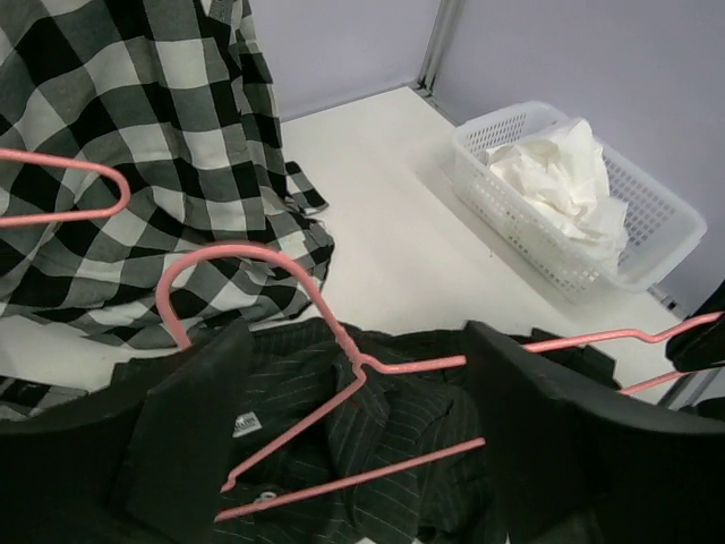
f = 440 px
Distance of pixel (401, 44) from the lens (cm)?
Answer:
Looks like 85.3 centimeters.
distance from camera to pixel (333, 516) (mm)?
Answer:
Around 331 millimeters.
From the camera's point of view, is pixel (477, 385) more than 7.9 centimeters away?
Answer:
yes
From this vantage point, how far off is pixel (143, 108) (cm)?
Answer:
It's about 42.4 centimeters away.
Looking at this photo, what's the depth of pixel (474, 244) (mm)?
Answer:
That's 690 millimeters.
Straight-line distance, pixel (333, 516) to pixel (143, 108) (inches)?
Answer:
My estimate is 15.9 inches.
